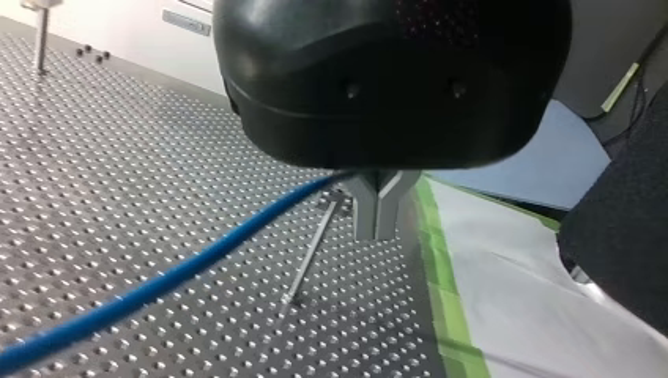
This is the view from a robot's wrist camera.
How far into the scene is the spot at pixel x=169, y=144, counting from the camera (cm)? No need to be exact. roughly 61 cm
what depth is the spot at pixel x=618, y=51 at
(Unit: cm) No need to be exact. roughly 117 cm
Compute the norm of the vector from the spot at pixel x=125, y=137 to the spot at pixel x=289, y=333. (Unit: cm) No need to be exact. roughly 33 cm
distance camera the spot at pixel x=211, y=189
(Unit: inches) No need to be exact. roughly 22 in
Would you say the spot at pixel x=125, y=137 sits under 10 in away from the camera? no
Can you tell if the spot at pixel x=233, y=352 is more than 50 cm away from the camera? no
